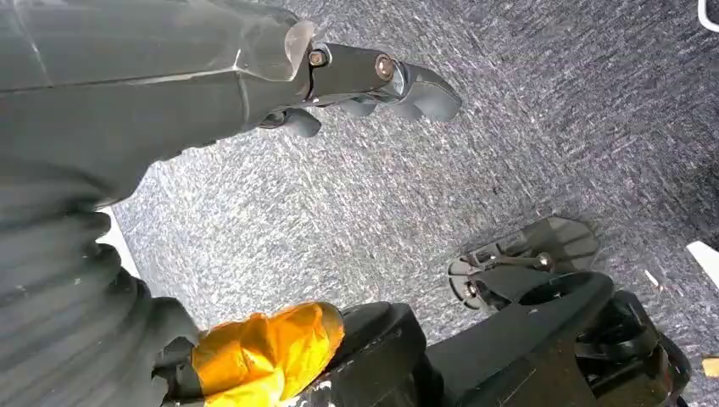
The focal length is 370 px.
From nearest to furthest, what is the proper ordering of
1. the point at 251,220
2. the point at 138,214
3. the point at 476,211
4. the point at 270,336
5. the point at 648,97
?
the point at 270,336 < the point at 648,97 < the point at 476,211 < the point at 251,220 < the point at 138,214

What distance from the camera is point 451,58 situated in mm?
345

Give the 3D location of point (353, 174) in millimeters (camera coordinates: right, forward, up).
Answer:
(-19, 448, 43)

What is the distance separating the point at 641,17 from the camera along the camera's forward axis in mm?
261

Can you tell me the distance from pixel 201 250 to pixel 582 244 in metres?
0.639

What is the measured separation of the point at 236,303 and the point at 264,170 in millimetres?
288

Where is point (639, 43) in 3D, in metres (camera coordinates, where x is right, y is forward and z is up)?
(0.199, 0.265, 0.122)

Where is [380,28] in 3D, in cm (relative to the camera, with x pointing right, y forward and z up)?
(1.2, 37.7, 18.8)

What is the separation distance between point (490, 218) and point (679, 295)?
0.160 meters

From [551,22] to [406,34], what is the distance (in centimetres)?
13.3

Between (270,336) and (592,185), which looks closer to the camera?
(270,336)

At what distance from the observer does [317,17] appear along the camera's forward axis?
41.8 cm

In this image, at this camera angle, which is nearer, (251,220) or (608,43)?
(608,43)

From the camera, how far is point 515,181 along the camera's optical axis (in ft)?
1.119

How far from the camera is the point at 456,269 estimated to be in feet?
1.300

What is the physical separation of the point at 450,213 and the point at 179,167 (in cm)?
52.2

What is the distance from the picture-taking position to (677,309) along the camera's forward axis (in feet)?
0.966

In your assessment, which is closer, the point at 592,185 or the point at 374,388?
the point at 374,388

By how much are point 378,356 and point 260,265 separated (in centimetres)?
52.5

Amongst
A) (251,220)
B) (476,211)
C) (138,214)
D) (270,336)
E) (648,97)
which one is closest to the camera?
(270,336)

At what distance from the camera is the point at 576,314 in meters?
0.146

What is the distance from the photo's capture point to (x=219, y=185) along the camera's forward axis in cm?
61.1

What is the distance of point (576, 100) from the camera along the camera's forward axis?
0.973 feet
